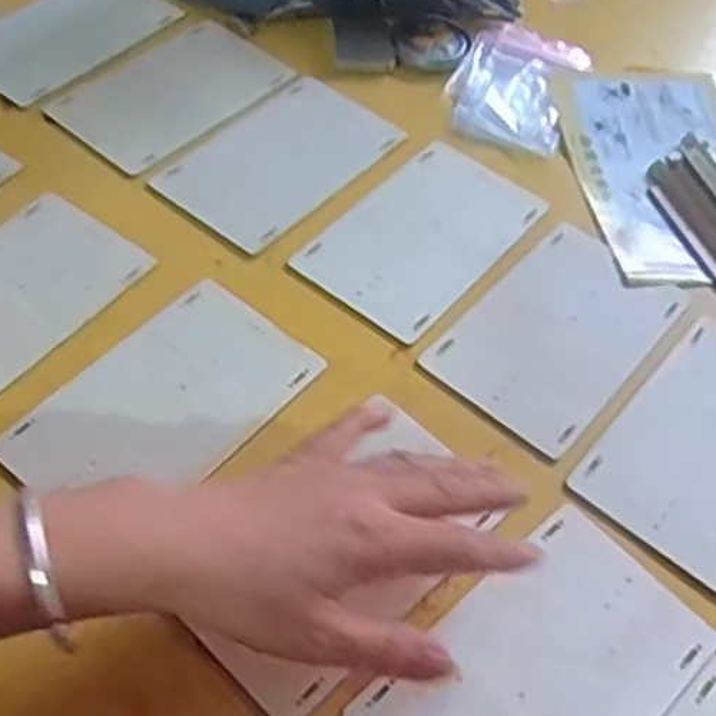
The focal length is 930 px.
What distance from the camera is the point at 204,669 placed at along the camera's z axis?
0.419m

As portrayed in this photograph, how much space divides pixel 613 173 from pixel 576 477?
0.270 metres

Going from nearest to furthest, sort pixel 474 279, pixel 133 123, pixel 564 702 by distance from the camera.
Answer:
pixel 564 702 → pixel 474 279 → pixel 133 123

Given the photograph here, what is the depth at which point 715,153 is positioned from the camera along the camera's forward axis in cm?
70.1

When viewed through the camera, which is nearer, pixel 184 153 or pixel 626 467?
pixel 626 467

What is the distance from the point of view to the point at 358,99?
0.708m

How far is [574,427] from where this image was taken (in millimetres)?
543

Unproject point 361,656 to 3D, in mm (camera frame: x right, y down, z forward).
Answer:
(1, 124, 391)

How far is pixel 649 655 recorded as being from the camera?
46.5 cm

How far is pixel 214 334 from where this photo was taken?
55.4cm

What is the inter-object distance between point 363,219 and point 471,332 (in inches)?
4.41

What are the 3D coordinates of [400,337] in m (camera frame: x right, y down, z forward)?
(0.026, -0.013, 0.571)

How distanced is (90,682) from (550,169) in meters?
0.468

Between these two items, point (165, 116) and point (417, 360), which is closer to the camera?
point (417, 360)

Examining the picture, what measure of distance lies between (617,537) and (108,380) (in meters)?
0.292

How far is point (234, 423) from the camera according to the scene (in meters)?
0.515

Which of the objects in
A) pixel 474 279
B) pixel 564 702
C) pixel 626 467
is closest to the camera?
pixel 564 702

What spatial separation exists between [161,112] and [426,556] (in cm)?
43.5

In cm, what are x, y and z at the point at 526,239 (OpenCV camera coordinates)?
(11.3, -8.0, 63.3)

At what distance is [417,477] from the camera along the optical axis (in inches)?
17.26

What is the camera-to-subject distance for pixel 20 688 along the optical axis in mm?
427

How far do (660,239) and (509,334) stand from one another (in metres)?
0.152

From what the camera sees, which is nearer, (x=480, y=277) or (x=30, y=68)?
(x=480, y=277)
